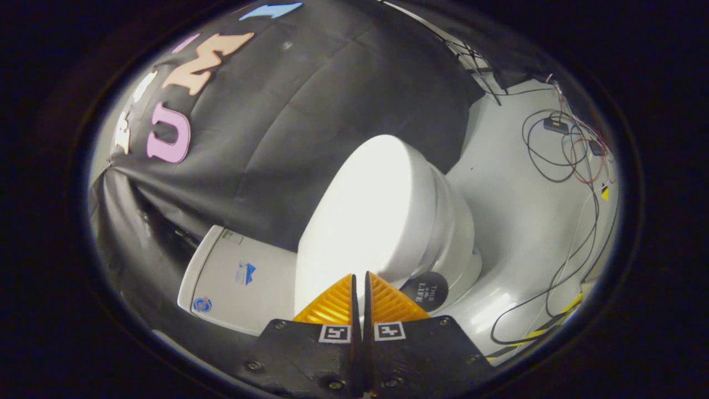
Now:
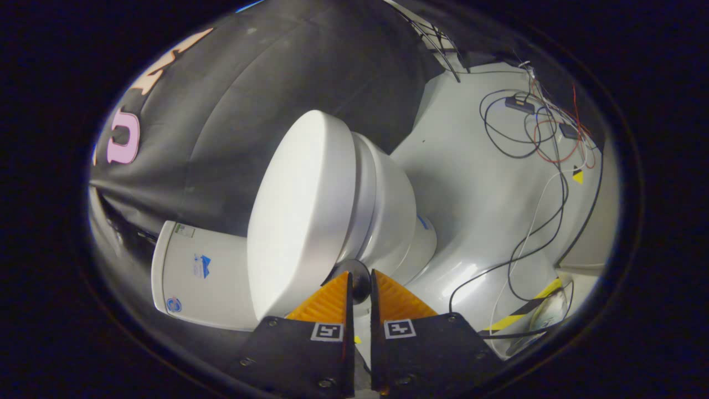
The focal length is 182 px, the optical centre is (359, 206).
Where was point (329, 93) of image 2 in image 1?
[385, 118]
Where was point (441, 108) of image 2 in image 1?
[486, 134]
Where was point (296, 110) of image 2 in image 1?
[355, 132]
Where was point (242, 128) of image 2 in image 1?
[299, 146]
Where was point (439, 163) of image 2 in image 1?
[487, 189]
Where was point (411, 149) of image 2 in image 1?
[460, 176]
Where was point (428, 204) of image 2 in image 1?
[476, 231]
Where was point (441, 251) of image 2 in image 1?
[484, 276]
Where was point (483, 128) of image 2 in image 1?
[526, 152]
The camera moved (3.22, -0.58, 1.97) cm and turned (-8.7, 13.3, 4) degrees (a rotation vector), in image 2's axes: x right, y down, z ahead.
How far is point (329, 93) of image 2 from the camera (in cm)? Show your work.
In image 1: (385, 118)
Lens distortion: too large to triangulate
Estimated depth ≈ 45.9 cm
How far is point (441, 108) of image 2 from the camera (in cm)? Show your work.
In image 1: (486, 134)
Lens distortion: too large to triangulate
Estimated depth ≈ 59.3 cm
